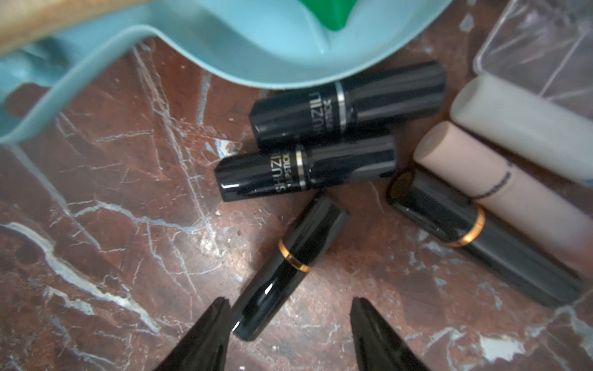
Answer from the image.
The three-part move needed to put the fingertips on the black gold-banded lipstick is 0.1 cm to the left, 1.6 cm up and 0.8 cm forward.
